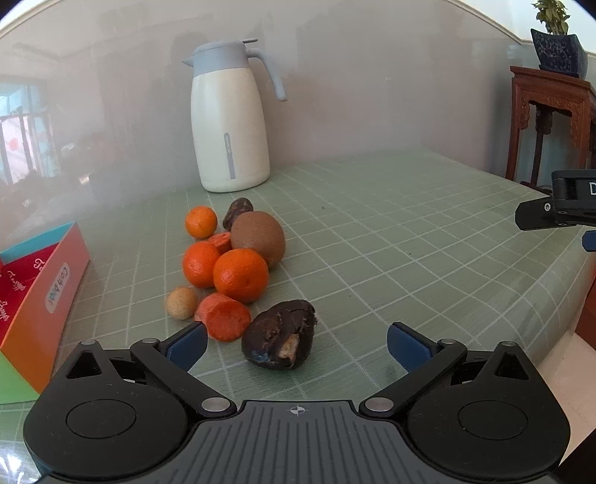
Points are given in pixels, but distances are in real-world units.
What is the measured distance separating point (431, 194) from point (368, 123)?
33.2 cm

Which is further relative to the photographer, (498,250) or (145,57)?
(145,57)

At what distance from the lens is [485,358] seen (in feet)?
0.257

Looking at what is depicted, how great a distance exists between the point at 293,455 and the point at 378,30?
788mm

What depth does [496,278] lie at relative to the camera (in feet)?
0.670

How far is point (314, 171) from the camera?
513 millimetres

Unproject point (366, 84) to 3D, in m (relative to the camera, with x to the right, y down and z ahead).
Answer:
(0.168, -0.420, 0.567)

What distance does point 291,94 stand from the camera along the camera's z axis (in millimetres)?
523

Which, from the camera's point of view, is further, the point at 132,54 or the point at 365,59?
the point at 365,59

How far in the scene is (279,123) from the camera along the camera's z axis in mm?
545

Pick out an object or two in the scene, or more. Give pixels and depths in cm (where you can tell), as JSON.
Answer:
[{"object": "dark split fruit", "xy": [280, 334], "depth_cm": 14.8}, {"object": "colourful box", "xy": [41, 298]}, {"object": "carrot chunk", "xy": [224, 317], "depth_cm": 17.6}, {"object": "mandarins", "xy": [240, 274], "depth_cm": 19.7}, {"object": "green checked tablecloth", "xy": [410, 238], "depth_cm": 27.9}, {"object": "kiwi", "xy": [258, 235], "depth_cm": 23.3}]

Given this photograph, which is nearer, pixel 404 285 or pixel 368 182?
pixel 404 285

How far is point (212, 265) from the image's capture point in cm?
22.1

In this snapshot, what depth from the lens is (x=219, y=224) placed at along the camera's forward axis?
34.9cm

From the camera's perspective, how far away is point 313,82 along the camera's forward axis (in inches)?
20.66

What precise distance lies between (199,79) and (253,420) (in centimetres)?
47.6

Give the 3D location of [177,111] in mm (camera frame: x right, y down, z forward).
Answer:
(-238, -290, 459)

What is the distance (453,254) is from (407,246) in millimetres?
49
